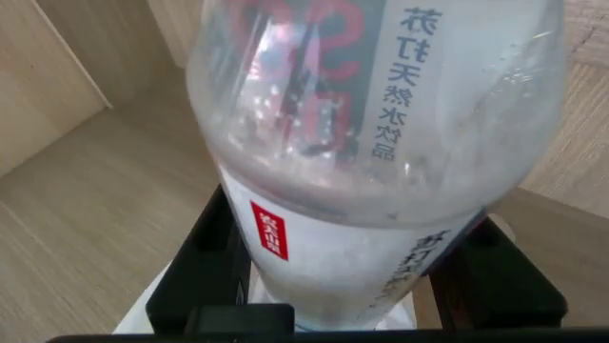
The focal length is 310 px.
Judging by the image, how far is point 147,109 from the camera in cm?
54.5

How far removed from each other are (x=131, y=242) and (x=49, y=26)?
330 millimetres

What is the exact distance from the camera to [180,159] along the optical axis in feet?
1.460

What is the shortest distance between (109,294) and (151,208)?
0.360ft

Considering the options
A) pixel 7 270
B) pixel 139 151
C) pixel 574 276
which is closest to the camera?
pixel 574 276

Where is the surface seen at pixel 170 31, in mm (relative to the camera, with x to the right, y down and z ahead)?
(-230, -242, 535)

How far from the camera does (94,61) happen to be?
18.77 inches

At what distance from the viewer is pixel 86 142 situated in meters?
0.498

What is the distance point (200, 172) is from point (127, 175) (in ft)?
0.360

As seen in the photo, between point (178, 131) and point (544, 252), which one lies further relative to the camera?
point (178, 131)

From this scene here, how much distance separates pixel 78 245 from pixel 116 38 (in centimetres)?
32.5

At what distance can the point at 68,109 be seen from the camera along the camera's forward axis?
0.482m

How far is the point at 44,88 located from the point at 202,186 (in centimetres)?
28.6

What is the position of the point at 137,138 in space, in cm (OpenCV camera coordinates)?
(-26.3, -5.1, 48.9)

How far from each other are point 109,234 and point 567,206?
0.521 metres

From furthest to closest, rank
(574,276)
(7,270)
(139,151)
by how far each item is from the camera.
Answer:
(139,151)
(7,270)
(574,276)

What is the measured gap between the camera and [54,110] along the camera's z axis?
467 millimetres

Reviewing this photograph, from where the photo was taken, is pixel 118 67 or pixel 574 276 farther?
pixel 118 67

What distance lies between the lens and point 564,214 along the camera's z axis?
32.4cm

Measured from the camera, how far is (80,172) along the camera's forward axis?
1.478 ft

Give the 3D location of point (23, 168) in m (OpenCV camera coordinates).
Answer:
(-0.423, -0.003, 0.462)

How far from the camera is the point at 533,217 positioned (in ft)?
1.069
